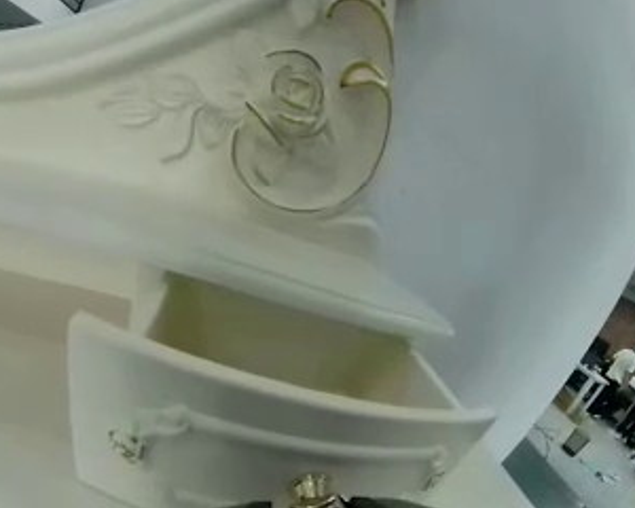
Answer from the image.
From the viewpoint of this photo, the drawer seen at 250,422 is 9 cm away.
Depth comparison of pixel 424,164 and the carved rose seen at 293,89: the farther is pixel 424,164.
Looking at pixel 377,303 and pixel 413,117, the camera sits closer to pixel 377,303.
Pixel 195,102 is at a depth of 23 cm.
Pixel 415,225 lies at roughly 35 cm from the camera.
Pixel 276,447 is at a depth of 9 cm.
